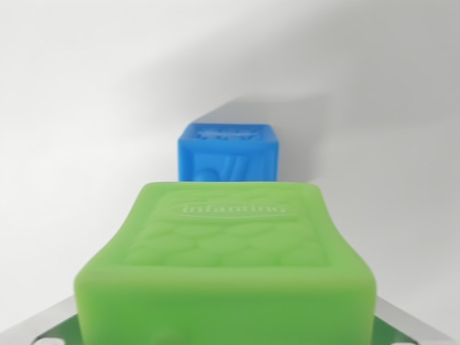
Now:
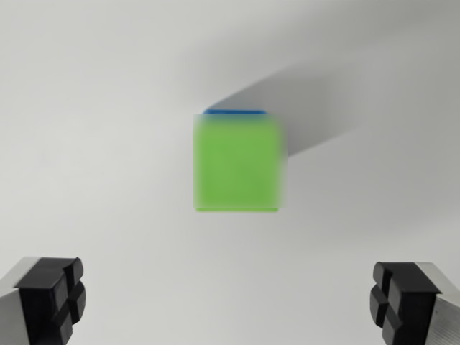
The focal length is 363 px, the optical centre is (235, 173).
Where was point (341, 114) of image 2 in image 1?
[372, 129]
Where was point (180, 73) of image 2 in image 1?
[154, 74]
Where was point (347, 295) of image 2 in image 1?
out of view
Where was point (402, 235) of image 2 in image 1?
[448, 284]
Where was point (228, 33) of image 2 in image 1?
[219, 18]
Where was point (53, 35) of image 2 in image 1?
out of view
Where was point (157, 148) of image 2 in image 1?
[124, 174]
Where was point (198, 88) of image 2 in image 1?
[178, 95]
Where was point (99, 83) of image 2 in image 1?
[43, 88]
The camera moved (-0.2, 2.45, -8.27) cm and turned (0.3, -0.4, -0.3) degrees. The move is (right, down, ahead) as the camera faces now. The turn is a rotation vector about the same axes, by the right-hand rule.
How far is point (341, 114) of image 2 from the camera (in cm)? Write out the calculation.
Match in image 1: (372, 129)
Lens distortion: small
Without the rotation = (372, 129) rotated by (-0.3, 0.4, 0.3) degrees = (375, 132)
Shift in x = 375 - 341 = 34 px
Pixels from centre = 375 - 235 = 140 px
Depth = (focal length × move right - pixels from centre × move ahead) / shift = (363 × (-0.2) - 140 × (-8.27)) / 34 = (-72.6 - (-1157.8)) / 34 = 1085.2 / 34 = 31.9 cm
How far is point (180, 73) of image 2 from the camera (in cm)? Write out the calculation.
Match in image 1: (154, 74)
Lens distortion: small
Without the rotation = (154, 74) rotated by (-0.3, 0.4, 0.3) degrees = (157, 76)
Shift in x = 157 - 180 = -23 px
Pixels from centre = 157 - 235 = -78 px
Depth = (focal length × move right - pixels from centre × move ahead) / shift = (363 × (-0.2) - (-78) × (-8.27)) / (-23) = (-72.6 - 645.06) / (-23) = -717.66 / (-23) = 31.2 cm
